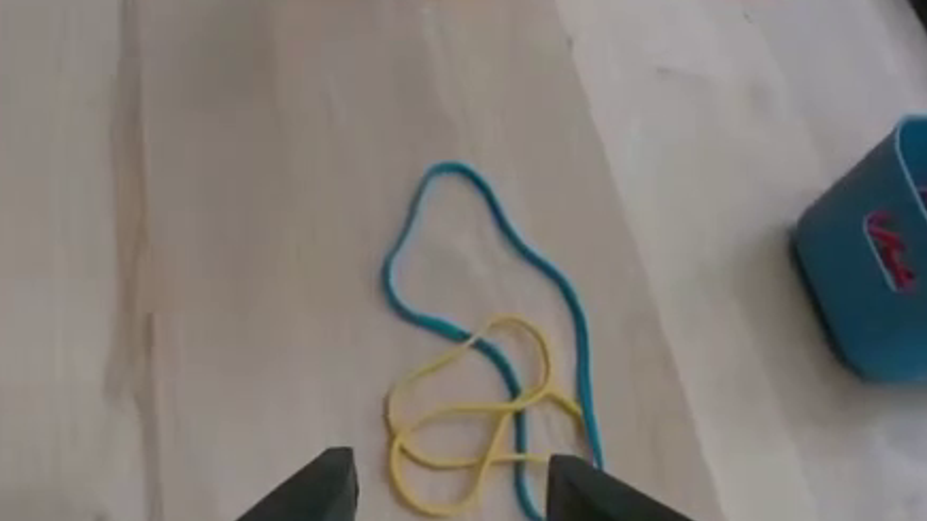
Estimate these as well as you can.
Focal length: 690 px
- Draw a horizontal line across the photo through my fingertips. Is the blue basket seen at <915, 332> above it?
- Yes.
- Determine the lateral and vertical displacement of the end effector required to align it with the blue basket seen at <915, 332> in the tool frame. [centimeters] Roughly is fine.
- Move 19 centimeters to the right and 3 centimeters down.
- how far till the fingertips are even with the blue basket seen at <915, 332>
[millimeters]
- 154 millimeters forward.
